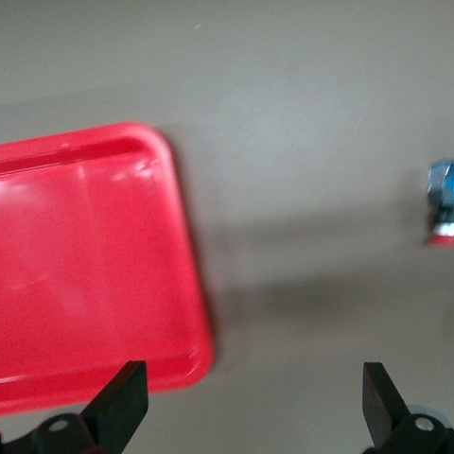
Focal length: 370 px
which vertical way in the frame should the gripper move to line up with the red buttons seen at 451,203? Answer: Up
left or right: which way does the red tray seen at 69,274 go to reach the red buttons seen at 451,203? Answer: Right
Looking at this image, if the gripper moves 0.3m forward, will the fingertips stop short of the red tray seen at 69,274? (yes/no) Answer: No
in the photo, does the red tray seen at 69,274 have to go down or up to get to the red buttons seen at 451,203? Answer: Up
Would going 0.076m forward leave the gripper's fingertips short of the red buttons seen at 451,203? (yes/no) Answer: Yes
